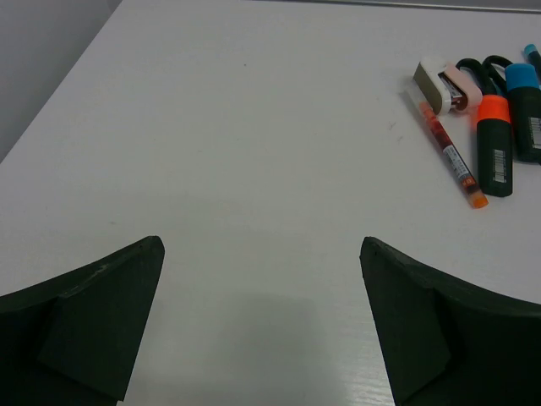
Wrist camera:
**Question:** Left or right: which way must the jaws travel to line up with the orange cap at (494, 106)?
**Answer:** right

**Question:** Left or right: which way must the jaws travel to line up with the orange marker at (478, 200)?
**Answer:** right

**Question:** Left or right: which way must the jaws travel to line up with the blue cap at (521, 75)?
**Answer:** right

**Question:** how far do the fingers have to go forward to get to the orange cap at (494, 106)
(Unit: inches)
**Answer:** about 6.8 in

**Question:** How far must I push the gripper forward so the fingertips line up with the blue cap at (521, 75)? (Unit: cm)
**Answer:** about 20.4 cm

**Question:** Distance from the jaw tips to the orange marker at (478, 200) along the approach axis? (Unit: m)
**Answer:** about 0.081 m

